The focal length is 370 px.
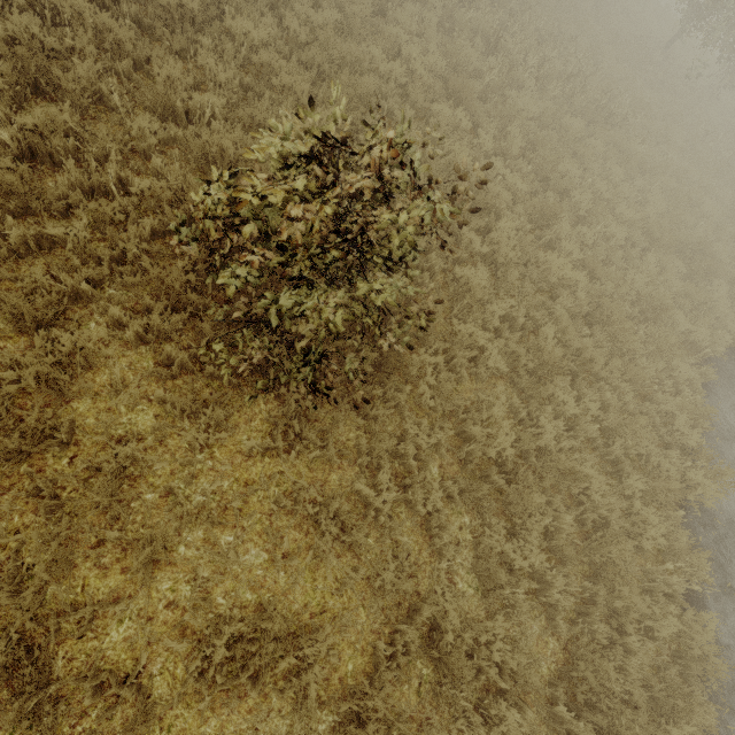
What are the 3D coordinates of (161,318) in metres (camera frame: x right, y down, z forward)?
(-2.33, -0.55, 4.15)

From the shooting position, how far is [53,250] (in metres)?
4.05

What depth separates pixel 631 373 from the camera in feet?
21.2

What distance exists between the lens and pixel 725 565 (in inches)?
248

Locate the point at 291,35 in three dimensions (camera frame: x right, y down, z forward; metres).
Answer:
(-1.36, -5.94, 6.57)

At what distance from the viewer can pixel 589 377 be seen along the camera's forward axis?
6.30m

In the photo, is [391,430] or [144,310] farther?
[391,430]

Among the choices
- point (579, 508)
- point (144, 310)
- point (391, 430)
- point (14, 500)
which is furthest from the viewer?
point (579, 508)

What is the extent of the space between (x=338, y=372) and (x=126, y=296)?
2.57 metres

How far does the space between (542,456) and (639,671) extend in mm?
2601

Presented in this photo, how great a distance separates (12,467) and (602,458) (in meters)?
7.44

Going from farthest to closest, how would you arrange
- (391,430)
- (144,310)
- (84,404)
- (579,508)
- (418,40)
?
(418,40), (579,508), (391,430), (144,310), (84,404)

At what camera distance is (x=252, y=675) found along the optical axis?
327 centimetres

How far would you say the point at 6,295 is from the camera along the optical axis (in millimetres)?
3508

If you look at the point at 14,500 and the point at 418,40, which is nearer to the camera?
the point at 14,500

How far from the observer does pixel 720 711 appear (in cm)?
507

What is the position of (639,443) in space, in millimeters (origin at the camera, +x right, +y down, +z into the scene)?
(4512, 1269, 6105)

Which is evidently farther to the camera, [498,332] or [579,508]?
[498,332]

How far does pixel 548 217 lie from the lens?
781cm

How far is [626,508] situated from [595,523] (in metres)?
0.87

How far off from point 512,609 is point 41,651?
4.41m

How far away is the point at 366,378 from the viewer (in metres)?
4.84

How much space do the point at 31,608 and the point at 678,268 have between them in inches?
523
